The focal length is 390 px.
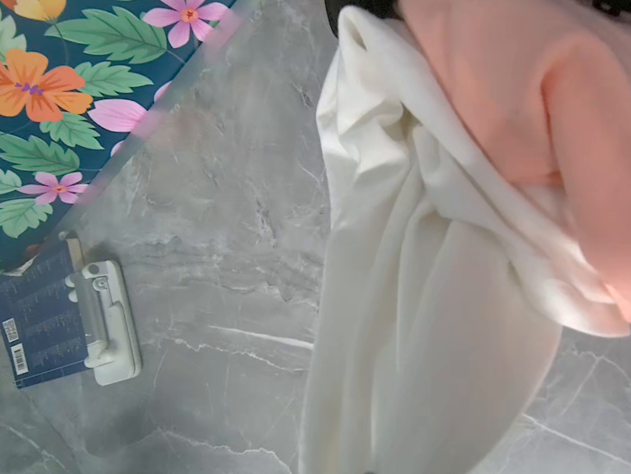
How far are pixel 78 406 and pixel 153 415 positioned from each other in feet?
0.449

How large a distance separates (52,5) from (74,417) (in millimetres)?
399

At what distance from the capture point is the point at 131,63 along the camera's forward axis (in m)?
0.378

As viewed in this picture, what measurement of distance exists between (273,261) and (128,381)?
0.229 metres

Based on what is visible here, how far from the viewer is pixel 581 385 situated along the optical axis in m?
0.186

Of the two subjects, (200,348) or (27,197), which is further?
(27,197)

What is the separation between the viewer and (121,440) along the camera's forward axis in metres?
0.441

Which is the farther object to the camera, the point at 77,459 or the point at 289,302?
the point at 77,459

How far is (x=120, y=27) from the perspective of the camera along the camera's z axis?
346 millimetres

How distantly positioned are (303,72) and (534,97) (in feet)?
0.645

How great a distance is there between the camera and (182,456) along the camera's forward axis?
38.3 centimetres

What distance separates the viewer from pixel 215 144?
0.347 meters

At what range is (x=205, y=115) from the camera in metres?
0.354

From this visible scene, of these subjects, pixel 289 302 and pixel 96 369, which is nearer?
pixel 289 302

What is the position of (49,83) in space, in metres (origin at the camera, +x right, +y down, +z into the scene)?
(-0.210, -0.114, 0.370)

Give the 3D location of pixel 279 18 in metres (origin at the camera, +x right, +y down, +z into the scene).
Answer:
(-0.022, -0.147, 0.306)

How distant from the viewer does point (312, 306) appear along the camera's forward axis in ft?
0.954
